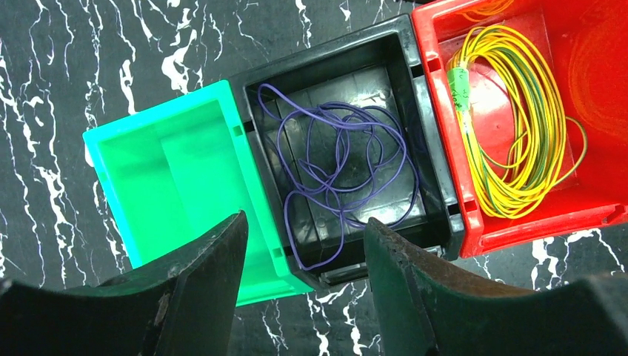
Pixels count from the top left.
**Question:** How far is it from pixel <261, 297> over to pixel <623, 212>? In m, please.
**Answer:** 0.273 m

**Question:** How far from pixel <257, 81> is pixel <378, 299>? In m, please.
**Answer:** 0.152 m

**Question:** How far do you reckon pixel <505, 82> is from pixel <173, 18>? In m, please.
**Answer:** 0.288 m

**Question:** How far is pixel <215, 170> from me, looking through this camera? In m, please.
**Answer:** 0.304 m

